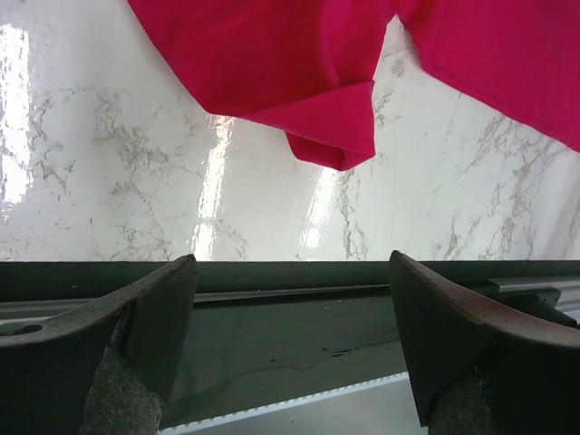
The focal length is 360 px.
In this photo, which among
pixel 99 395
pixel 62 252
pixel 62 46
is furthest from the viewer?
pixel 62 252

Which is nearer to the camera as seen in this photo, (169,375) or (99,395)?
(99,395)

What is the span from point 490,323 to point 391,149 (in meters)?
0.24

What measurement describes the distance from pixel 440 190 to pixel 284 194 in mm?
174

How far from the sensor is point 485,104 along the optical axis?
1.098 ft

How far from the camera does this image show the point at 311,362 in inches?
13.87

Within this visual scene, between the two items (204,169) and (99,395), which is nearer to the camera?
(99,395)

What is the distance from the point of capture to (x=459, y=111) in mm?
322

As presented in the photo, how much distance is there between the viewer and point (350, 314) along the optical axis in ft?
1.17

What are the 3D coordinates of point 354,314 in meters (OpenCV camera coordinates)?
(0.061, 0.097, 0.359)

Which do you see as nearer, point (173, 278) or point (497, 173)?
point (173, 278)

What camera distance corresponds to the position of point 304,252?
0.987 ft

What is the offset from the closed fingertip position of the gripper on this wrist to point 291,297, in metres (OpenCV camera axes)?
(-0.002, 0.051, 0.166)

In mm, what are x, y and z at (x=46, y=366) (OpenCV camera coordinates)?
(-43, 25, 60)

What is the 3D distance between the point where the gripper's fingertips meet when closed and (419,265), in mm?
52

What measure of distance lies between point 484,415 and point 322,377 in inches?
12.54

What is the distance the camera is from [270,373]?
33.0cm

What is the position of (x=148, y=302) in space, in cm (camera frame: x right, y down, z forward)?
(-4.2, 2.4, 10.1)

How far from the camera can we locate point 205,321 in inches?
10.95

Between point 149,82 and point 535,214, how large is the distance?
0.47 m

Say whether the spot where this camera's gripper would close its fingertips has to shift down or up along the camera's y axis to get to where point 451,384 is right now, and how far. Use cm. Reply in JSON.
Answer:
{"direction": "down", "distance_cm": 2.4}

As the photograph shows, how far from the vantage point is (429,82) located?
0.29 metres

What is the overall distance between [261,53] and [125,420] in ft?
0.61

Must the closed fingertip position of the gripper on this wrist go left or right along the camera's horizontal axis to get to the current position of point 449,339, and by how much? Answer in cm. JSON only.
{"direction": "right", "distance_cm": 4.2}

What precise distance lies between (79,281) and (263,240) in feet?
0.42

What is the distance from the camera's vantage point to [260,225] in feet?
0.89

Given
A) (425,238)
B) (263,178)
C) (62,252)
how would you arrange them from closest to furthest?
1. (62,252)
2. (263,178)
3. (425,238)
